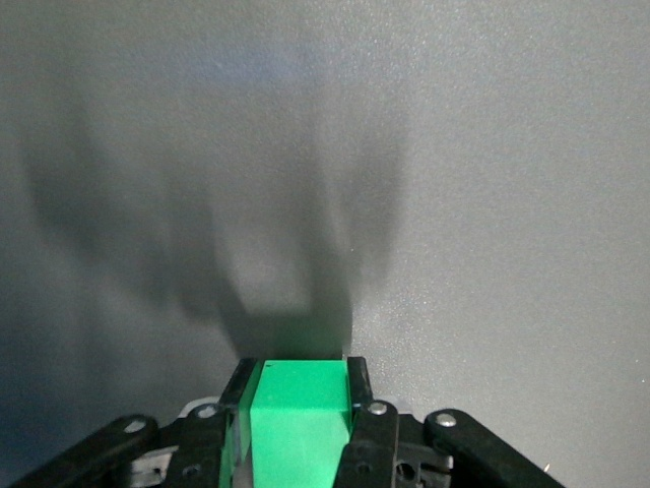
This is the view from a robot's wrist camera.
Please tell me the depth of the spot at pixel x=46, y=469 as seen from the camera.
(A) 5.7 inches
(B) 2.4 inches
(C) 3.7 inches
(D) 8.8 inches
C
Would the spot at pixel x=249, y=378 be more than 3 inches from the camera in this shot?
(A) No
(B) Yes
B
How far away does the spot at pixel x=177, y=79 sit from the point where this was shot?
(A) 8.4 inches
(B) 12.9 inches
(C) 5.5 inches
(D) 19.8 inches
C
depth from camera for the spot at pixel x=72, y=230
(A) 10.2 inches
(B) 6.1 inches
B
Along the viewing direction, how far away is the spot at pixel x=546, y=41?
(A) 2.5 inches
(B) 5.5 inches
B
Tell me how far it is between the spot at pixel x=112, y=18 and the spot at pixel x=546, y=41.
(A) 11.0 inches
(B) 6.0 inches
B
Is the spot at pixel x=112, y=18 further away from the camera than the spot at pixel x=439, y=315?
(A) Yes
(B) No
B
